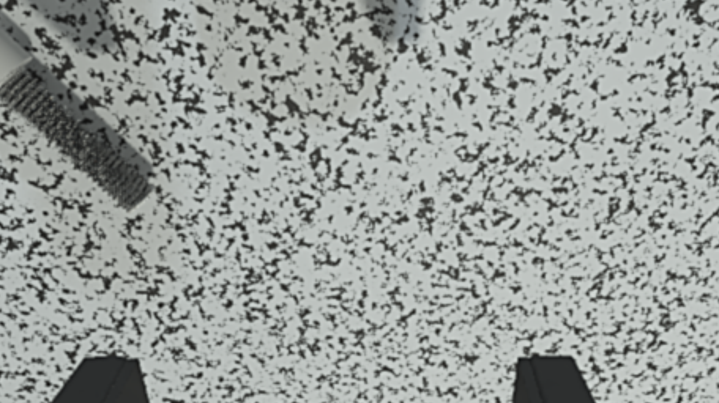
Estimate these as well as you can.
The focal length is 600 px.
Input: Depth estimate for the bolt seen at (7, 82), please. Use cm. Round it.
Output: 17
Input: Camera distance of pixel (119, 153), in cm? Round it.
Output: 18
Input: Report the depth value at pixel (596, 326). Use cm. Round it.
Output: 23
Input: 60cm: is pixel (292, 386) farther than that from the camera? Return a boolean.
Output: false
